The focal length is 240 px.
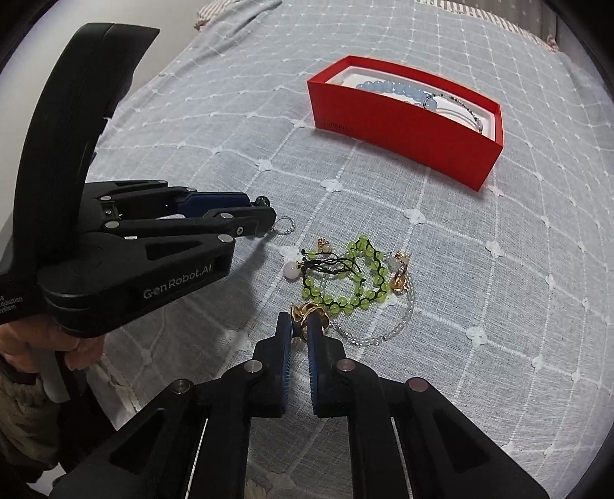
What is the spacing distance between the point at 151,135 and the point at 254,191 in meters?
0.285

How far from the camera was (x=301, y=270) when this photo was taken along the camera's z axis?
15.8cm

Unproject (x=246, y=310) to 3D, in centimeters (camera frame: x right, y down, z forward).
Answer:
(-3.6, 3.4, 15.5)

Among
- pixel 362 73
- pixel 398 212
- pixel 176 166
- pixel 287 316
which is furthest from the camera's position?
pixel 176 166

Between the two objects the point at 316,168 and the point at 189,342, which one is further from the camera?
the point at 316,168

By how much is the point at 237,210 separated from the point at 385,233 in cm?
10.1

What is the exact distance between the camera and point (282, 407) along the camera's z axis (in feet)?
0.223

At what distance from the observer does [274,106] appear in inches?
9.89

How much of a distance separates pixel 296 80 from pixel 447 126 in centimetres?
25.1

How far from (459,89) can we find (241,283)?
273mm

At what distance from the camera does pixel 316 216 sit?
176 mm

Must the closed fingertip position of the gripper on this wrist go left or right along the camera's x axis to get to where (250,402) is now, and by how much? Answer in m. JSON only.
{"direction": "left", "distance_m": 0.018}

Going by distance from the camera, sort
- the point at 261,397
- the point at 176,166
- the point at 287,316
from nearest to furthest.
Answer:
the point at 261,397
the point at 287,316
the point at 176,166

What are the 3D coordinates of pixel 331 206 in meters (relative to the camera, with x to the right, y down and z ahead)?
(0.024, -0.041, 0.177)

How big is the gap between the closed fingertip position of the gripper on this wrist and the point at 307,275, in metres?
0.039

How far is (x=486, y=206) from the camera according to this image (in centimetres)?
15.1

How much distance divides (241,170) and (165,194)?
0.092 metres

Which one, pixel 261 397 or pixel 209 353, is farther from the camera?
pixel 209 353

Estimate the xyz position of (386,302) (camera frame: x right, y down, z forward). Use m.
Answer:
(0.054, 0.027, 0.140)

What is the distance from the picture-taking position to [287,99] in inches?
9.95

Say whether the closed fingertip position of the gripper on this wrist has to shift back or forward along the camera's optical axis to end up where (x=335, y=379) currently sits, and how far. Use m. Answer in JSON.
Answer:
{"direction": "back", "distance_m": 0.052}

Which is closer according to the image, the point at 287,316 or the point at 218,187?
the point at 287,316

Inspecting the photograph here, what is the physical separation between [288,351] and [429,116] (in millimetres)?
183

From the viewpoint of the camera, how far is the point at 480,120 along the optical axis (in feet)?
0.463

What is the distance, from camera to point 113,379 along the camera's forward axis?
13.3cm

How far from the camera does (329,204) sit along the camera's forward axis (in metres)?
0.177

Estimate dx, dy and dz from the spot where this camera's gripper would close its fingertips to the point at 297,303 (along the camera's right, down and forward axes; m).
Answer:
(-0.003, -0.008, 0.022)
